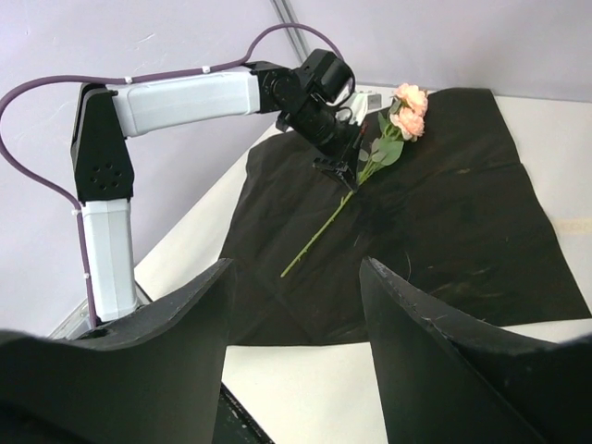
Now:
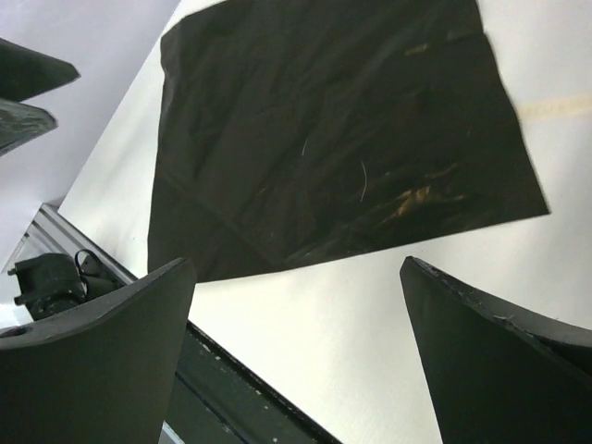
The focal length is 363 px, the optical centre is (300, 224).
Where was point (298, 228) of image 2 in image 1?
[342, 307]
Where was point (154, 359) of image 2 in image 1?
on the gripper
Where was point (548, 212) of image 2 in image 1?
[590, 316]
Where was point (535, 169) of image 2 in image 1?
[572, 276]
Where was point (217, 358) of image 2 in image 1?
[244, 426]
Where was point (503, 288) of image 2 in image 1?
hidden
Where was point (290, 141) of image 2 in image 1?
[345, 234]
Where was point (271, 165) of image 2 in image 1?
[325, 251]
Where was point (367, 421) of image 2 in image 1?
out of view
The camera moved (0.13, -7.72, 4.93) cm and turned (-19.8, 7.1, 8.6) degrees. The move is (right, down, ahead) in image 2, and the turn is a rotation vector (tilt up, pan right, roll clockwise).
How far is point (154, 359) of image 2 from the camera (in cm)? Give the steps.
Same point in image 1: it moves with the camera, so can't triangulate
Depth ≈ 10.8 cm
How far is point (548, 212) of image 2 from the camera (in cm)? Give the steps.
Same point in image 1: (590, 316)
Lens distortion: small
With the camera's turn undone = (590, 316) rotated by (19.8, -7.1, -8.6) degrees = (521, 149)
Shift in y = 149 − 212 = -63 px
Pixels from centre = 149 − 224 = -75 px
Depth = (focal length × move down − pixels from centre × move ahead) ÷ shift = (363 × (-7.72) − (-75) × 4.93) ÷ (-63) = (-2802.36 − (-369.75)) ÷ (-63) = -2432.61 ÷ (-63) = 38.6 cm
